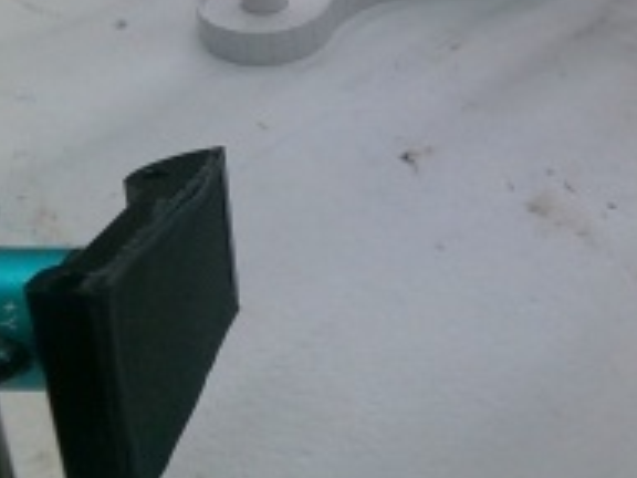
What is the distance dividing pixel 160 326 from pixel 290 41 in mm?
239

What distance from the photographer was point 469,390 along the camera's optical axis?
20.0cm

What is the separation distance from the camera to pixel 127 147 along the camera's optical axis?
277 mm

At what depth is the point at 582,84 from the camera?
28.8 centimetres

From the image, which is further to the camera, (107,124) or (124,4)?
(124,4)

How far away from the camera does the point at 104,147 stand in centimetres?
27.8

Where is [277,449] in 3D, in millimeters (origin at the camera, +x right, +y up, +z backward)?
(-10, -54, -194)

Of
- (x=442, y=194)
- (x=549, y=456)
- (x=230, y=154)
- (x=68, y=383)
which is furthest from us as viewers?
(x=230, y=154)

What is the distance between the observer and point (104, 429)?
0.077 m

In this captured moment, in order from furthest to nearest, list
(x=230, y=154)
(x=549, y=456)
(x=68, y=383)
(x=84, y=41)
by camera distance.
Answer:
(x=84, y=41) → (x=230, y=154) → (x=549, y=456) → (x=68, y=383)

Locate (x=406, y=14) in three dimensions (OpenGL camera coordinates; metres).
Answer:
(0.041, 0.105, -0.328)

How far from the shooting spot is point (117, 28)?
0.332 metres

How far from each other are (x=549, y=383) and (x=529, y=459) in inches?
0.93

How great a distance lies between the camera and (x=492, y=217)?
0.241 m

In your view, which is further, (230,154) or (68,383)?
(230,154)

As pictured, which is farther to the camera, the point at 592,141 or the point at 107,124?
the point at 107,124

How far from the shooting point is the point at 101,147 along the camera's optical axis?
278 millimetres

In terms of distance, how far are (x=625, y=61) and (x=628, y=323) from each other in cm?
14.2

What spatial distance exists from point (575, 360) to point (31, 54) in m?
0.256

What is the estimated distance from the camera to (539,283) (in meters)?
0.221

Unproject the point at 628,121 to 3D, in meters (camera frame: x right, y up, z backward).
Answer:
(0.123, 0.047, -0.270)

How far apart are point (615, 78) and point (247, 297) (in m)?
0.181

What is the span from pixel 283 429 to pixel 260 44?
0.557 feet
